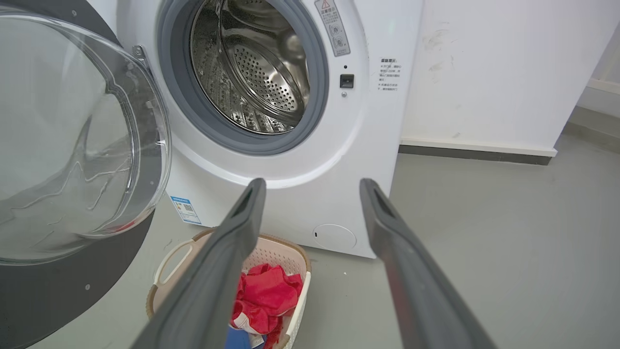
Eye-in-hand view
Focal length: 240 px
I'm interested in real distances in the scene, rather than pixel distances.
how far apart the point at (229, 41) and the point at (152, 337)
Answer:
About 34.2 inches
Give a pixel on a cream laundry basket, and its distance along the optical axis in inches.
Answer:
(167, 257), 19.7 inches
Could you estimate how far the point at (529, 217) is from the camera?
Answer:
About 28.7 inches
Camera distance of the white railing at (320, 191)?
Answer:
I can't tell, because I don't see any white railing.
